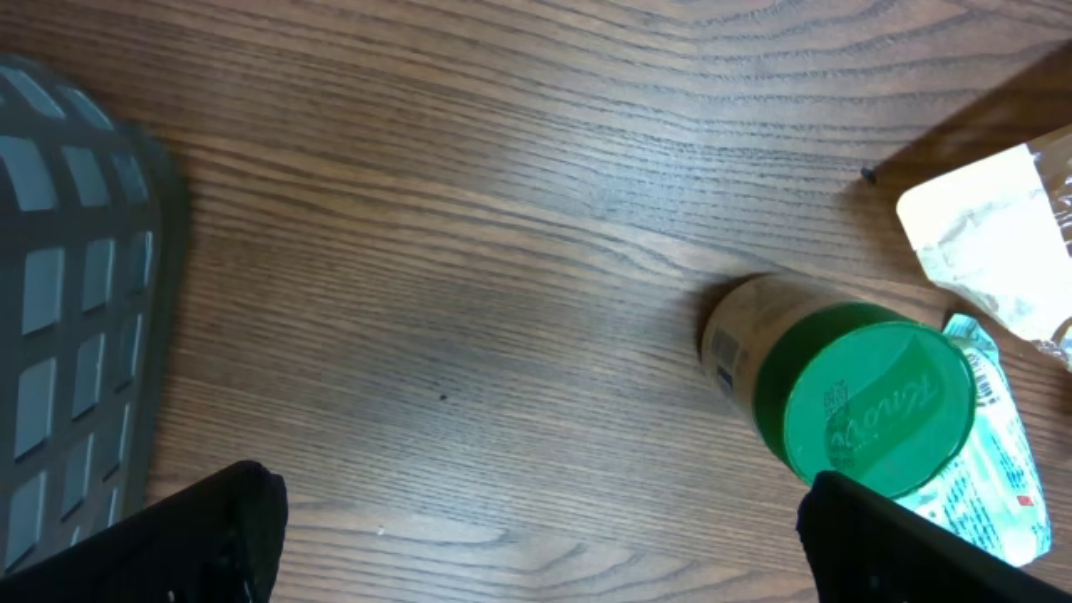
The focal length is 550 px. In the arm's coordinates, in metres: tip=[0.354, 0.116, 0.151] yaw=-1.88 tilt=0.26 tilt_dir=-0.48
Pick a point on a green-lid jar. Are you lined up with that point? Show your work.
Green-lid jar: at (865, 412)
Spot straight below the gripper: (521, 307)
Offset right in the image: about 0.113 m
Offset up in the image: about -0.018 m
Image right, in the arm's axes = (cos(yaw), sin(yaw)) = (cos(-1.88), sin(-1.88)) = (-0.304, -0.953)
Image up, in the arm's axes = (-sin(yaw), cos(yaw)) = (0.953, -0.304)
Move = offset right * image right + offset up * image up = 0.113 * (-0.304, -0.953) + (-0.018) * (0.953, -0.304) = (-0.052, -0.102) m
New position = tip + move = (0.354, 0.116) + (-0.052, -0.102) = (0.302, 0.014) m
Length of the move = sqrt((-0.052)^2 + (-0.102)^2) = 0.114 m
Lined up (within 0.02 m)? 0.114 >= 0.02, so no
